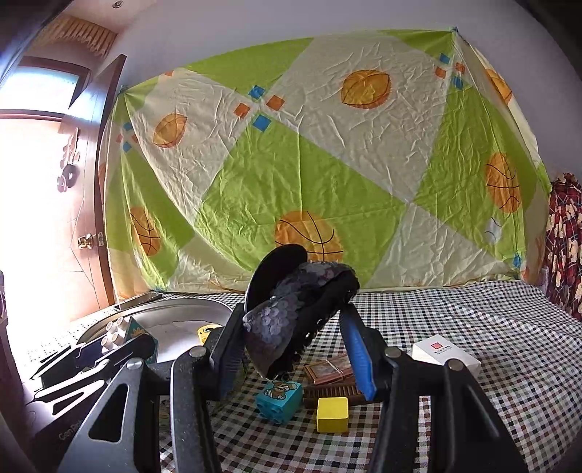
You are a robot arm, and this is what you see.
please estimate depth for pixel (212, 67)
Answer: 47.9 centimeters from the camera.
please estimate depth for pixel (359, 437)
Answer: 14.4 centimeters from the camera.
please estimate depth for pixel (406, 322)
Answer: 35.3 centimeters from the camera.
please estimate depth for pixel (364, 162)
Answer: 45.5 centimeters from the camera.
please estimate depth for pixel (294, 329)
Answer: 9.6 centimeters from the camera.
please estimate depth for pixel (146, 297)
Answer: 57.5 centimeters from the camera.
